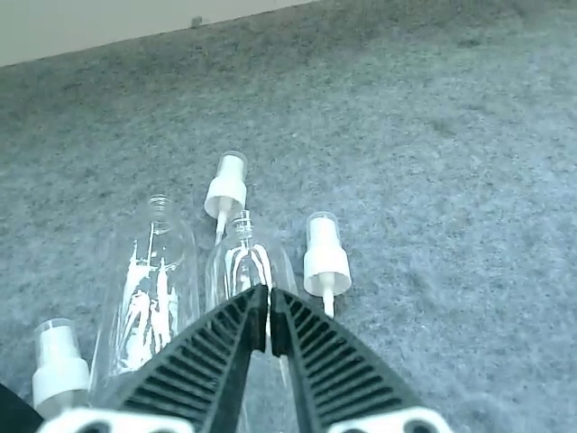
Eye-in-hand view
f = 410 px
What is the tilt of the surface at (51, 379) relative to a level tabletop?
11°
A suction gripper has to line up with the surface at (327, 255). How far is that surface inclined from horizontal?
10°
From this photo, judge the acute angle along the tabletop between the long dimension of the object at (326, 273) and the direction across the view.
87°
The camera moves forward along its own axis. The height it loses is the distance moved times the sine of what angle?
51°
